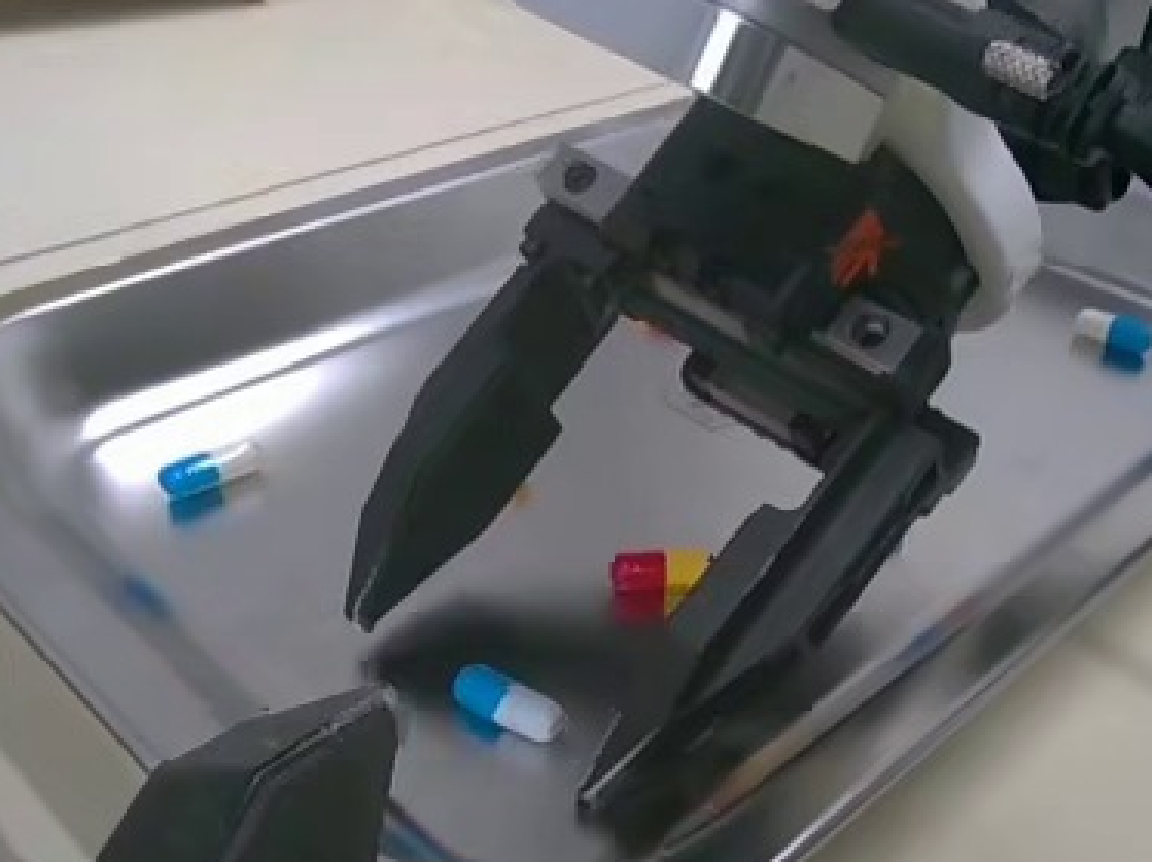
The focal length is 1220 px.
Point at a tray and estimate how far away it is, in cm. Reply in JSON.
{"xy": [23, 424], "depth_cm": 24.0}
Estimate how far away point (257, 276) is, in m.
0.286
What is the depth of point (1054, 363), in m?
0.312
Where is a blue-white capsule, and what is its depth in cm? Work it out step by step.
Position in the image: (196, 474)
Opposite edges: (163, 486), (257, 455)
Apparent size = sqrt((257 - 163)**2 + (486 - 455)**2) = 99 px
True size ~ 1.9 cm
Distance = focal length * true size / apparent size = 1220 * 1.9 / 99 = 23.4 cm
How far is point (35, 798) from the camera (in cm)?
18.2
